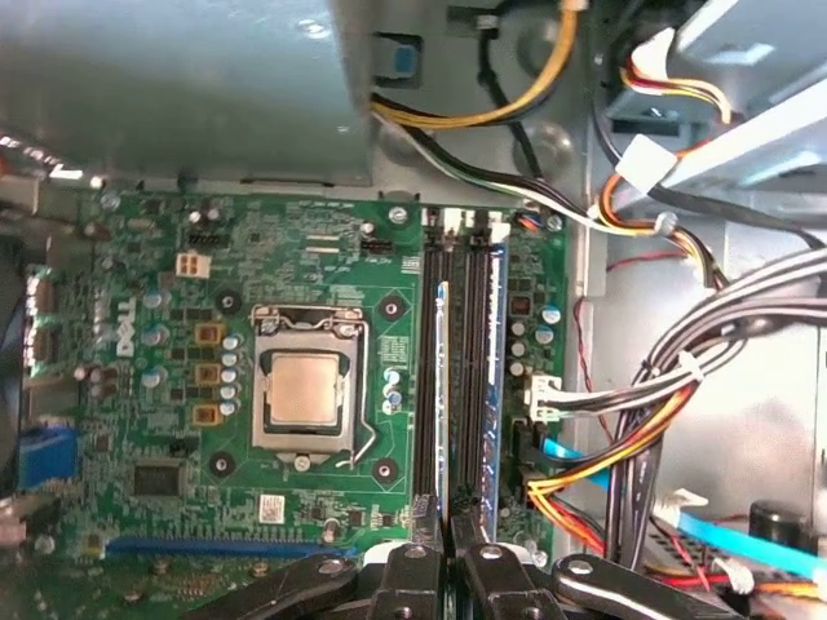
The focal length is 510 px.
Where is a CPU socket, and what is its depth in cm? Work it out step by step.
Location: (312, 348)
Edges: (313, 306), (313, 463)
Size in pixels = 463 − 306 = 157 px
True size ≈ 7.2 cm
Distance from the camera = focal length × true size / size in pixels = 510 × 7.2 / 157 = 23.4 cm
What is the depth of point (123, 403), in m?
0.234
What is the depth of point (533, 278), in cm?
24.0
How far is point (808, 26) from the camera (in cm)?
16.6
